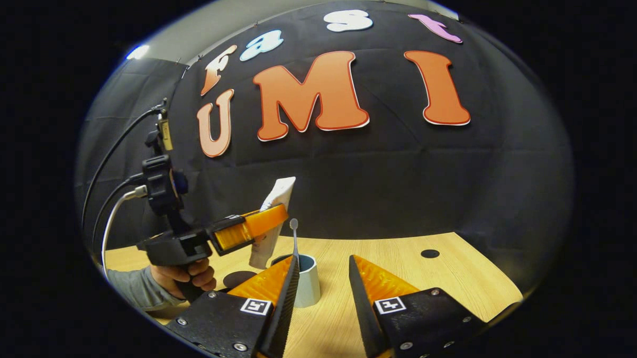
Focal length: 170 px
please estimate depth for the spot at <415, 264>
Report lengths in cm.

29.1

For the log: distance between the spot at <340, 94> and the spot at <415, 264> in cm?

52.3

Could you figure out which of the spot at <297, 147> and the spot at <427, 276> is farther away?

spot at <297, 147>

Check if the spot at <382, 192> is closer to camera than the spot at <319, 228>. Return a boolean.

True

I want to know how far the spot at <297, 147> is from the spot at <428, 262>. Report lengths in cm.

50.3

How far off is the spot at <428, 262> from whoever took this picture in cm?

28.2

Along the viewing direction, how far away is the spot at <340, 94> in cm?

41.9

